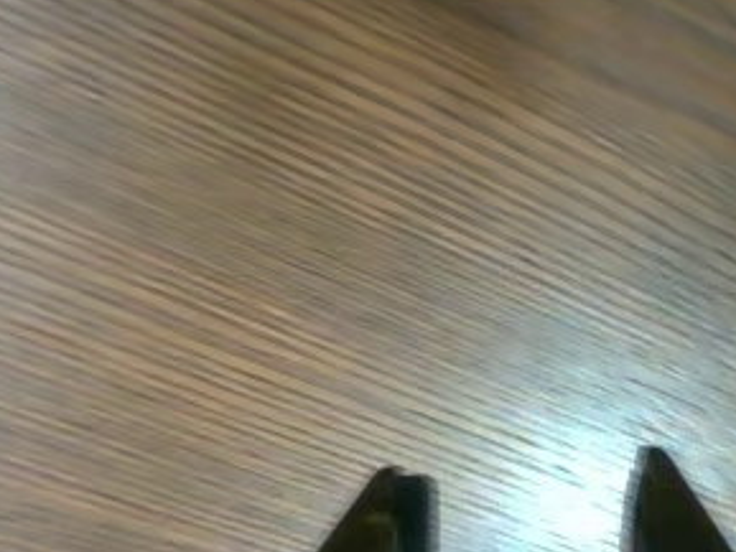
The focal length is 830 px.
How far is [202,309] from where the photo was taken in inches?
5.28

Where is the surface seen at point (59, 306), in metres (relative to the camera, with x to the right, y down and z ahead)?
(-0.046, 0.004, 0.135)

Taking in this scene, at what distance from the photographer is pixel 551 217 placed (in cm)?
12.4

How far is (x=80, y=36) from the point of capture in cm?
11.7

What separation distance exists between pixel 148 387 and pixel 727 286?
95 mm

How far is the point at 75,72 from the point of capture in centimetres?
11.9

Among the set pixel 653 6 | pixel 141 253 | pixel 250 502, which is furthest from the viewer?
pixel 250 502

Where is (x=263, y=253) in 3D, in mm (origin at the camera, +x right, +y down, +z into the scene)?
(-15, -4, 129)

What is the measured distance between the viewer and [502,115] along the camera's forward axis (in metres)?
0.12

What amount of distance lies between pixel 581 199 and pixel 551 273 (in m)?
0.01

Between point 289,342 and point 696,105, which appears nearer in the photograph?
point 696,105

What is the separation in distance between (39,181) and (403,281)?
0.05 m

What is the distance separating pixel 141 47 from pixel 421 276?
0.170ft

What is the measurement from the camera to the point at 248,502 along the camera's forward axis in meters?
0.15

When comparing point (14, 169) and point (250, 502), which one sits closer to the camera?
point (14, 169)

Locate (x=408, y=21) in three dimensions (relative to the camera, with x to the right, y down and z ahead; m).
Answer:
(0.006, -0.035, 0.113)

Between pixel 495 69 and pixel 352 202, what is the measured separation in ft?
0.10

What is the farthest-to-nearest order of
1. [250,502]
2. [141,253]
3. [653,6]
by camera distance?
[250,502]
[141,253]
[653,6]

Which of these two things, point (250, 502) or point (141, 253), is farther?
point (250, 502)

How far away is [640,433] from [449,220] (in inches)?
2.08

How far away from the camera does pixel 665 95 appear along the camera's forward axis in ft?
0.38

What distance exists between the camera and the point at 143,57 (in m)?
0.12

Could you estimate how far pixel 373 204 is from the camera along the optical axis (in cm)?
12.5
